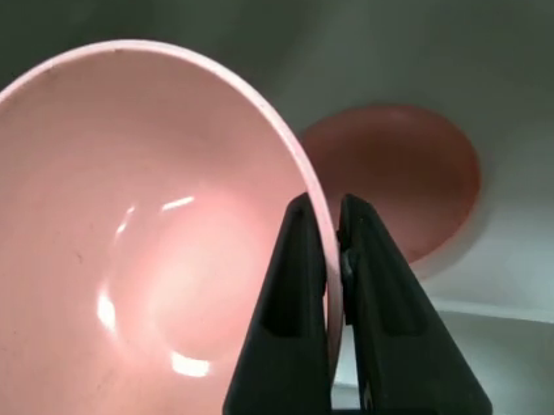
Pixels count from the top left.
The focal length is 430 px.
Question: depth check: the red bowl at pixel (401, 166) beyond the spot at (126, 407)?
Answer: yes

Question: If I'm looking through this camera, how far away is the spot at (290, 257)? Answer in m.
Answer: 0.093 m

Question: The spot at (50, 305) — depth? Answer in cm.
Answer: 15.5 cm

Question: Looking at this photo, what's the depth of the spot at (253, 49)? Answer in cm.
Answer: 49.4 cm

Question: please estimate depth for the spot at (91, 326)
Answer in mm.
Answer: 160 mm

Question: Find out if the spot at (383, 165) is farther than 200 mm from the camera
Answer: yes

